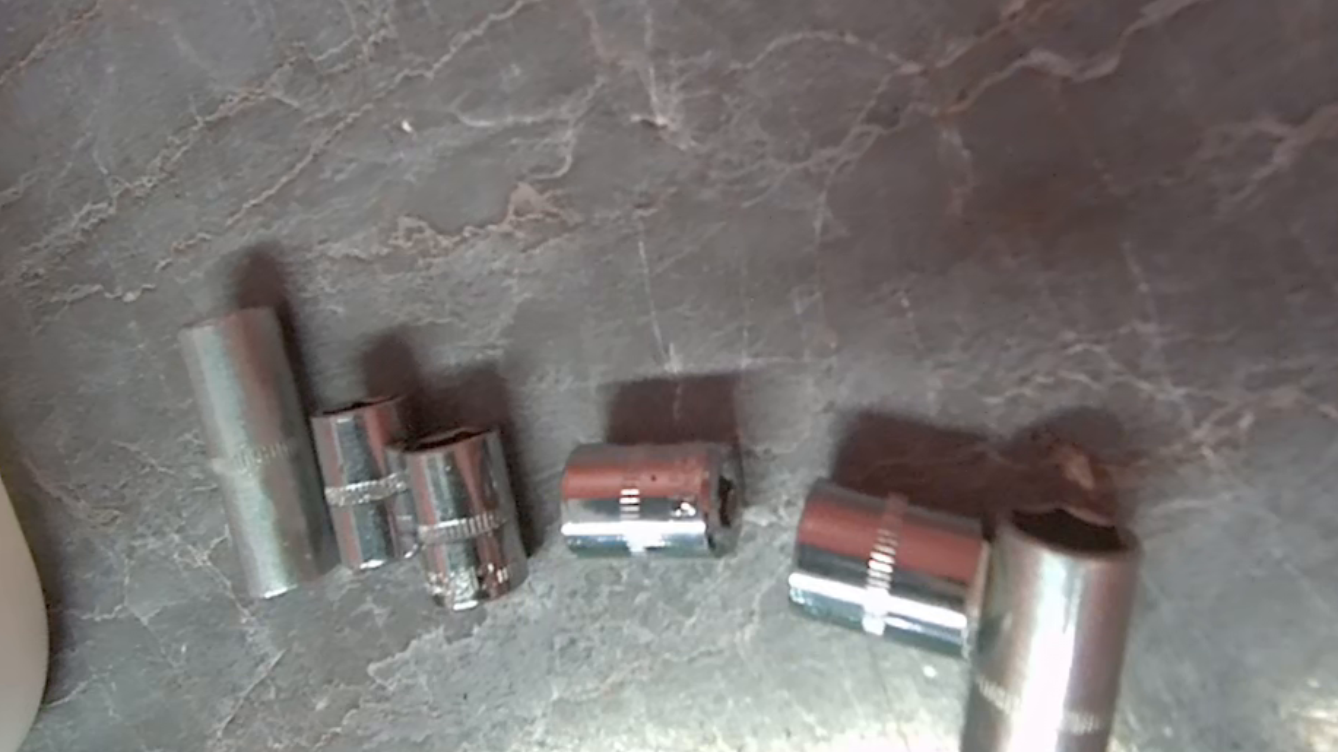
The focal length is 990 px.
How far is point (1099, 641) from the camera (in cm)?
13.3
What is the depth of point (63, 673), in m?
0.218
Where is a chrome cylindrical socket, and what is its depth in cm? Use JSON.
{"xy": [1030, 742], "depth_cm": 13.5}
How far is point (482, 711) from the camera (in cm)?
18.5
